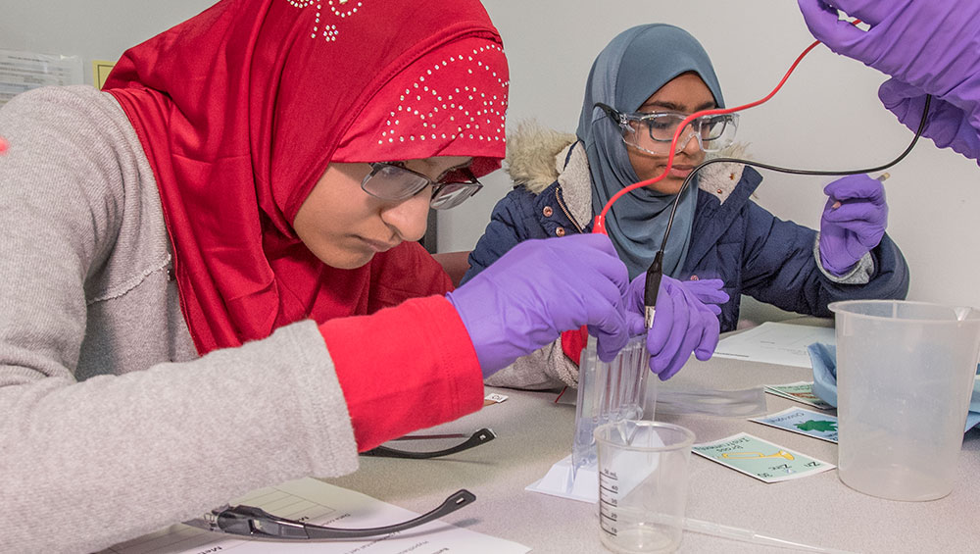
1. The printed diagram card @ (760,458) length?
(A) 7.4 cm
(B) 16.0 cm
(C) 23.6 cm
(D) 10.8 cm
D
2. How long is the folded eyeglasses on table @ (314,531) from one end to the other?
(A) 38.0 cm
(B) 19.5 cm
B
3. Grasp planning: width of the black wire @ (795,171)?
0.3 cm
4. How far is the red sleeve @ (404,369) from where the picture was taken?
(A) 37.3 cm
(B) 62.2 cm
B
